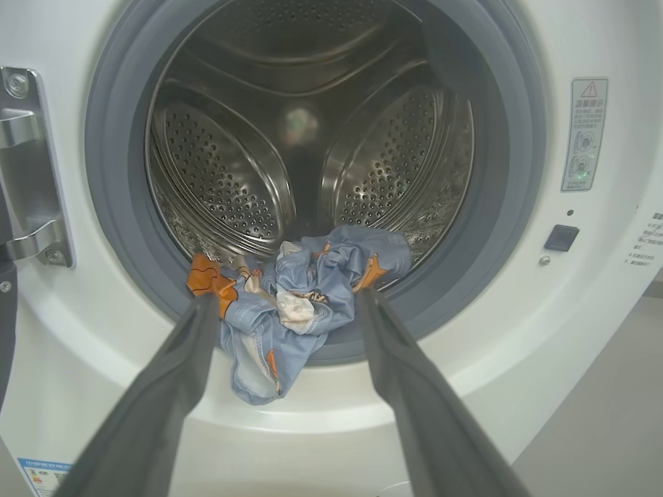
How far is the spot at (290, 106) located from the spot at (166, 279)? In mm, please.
332
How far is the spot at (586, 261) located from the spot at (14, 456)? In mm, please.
589
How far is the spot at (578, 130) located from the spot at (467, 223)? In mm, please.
99
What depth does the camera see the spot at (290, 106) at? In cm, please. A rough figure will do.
49
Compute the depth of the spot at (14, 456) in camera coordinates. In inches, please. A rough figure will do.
13
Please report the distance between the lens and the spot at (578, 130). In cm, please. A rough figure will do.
24
